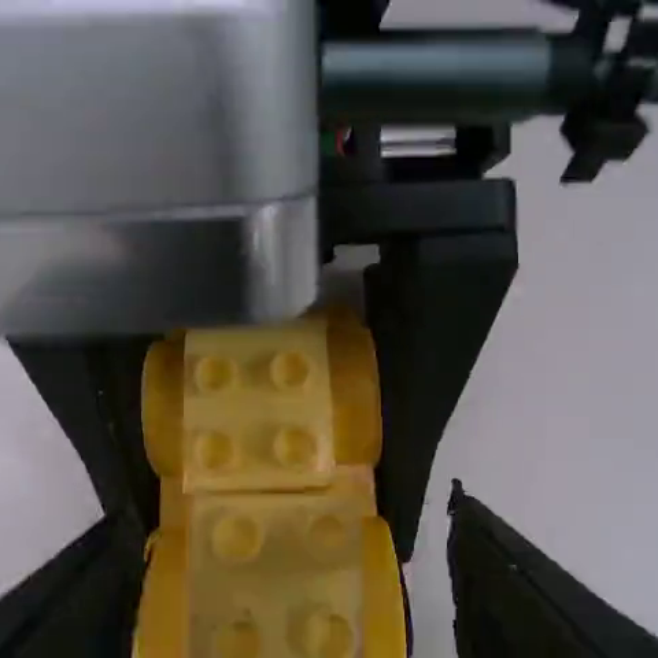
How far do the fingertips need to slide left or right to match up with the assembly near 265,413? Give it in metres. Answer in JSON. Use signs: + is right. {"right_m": -0.006}
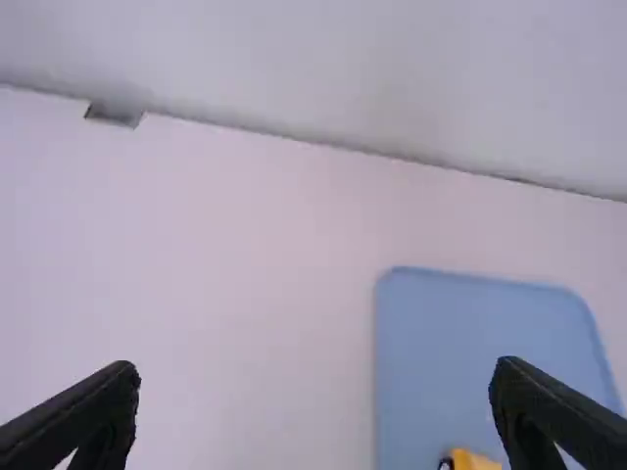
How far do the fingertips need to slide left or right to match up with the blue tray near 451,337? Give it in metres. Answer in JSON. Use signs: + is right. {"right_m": 0.149}
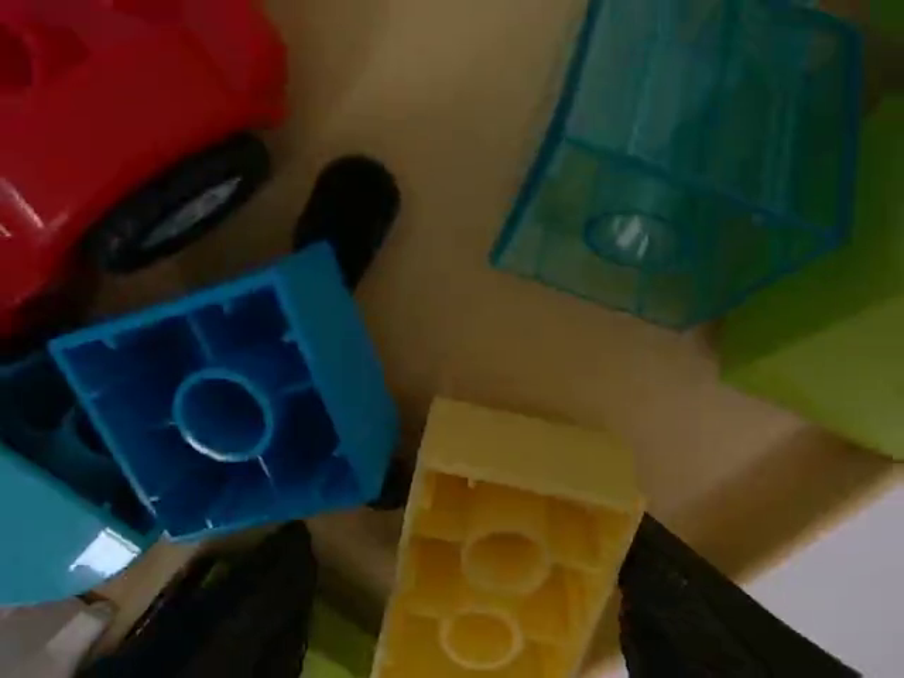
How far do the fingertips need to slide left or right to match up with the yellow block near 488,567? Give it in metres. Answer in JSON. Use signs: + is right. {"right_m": 0.003}
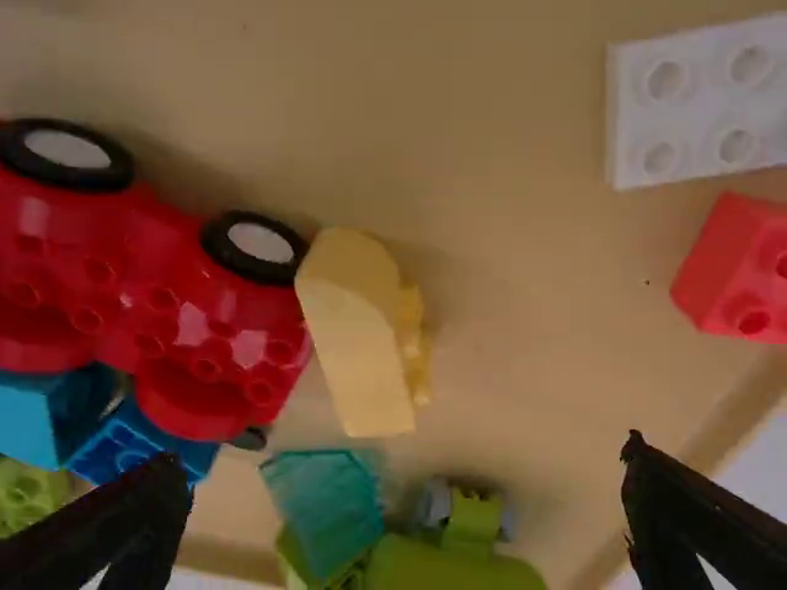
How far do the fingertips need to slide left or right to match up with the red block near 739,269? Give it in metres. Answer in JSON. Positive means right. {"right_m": 0.081}
